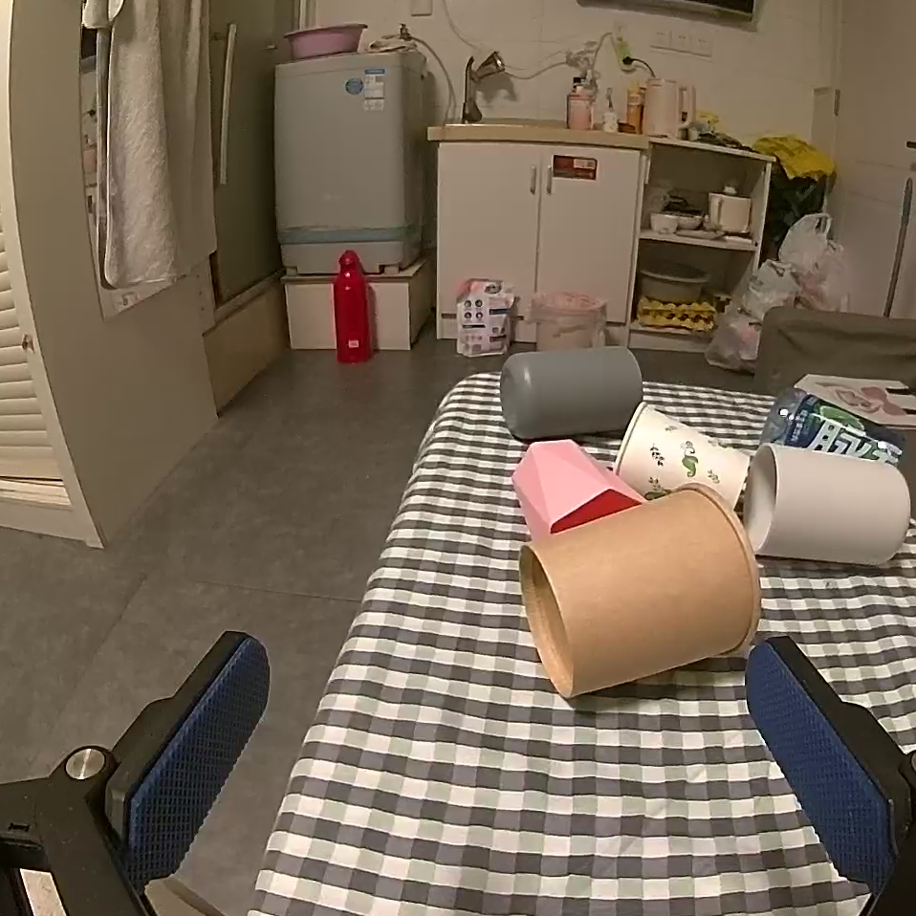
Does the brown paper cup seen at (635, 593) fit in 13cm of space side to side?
yes

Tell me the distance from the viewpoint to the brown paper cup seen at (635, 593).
about 22.8cm

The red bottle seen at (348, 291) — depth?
about 184.2cm

